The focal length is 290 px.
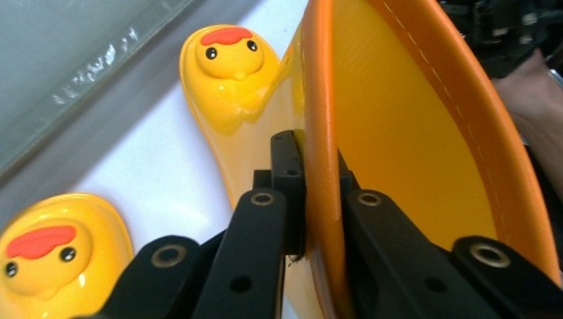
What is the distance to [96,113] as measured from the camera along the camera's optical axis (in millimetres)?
238

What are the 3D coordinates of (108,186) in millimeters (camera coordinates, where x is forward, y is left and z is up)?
(234, 141, -23)

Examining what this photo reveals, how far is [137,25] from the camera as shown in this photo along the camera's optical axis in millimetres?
255

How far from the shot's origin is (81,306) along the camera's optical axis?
0.178 meters

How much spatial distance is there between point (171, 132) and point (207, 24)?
11.0 cm

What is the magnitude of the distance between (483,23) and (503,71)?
45mm

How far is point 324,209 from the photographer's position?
7.8 centimetres

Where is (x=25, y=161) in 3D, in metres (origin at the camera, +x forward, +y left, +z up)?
(0.221, 0.197, -0.002)

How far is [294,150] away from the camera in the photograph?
100 mm

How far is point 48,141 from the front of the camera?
0.226 m

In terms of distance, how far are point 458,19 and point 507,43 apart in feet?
0.152

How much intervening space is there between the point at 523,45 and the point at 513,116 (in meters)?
0.098

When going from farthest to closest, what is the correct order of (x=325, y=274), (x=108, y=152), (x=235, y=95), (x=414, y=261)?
(x=108, y=152) → (x=235, y=95) → (x=325, y=274) → (x=414, y=261)

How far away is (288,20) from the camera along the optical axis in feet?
0.973

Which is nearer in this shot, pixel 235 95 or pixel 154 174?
pixel 235 95

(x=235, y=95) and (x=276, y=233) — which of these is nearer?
(x=276, y=233)

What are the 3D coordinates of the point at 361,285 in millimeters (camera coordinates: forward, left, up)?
(72, -21, -32)

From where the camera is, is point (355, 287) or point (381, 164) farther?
point (381, 164)

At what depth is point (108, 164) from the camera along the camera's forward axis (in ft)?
0.773

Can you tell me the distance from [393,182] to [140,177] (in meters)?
0.198

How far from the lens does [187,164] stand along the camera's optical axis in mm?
252

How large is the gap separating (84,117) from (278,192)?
229 mm

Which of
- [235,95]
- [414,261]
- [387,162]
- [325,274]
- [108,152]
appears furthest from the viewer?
[108,152]
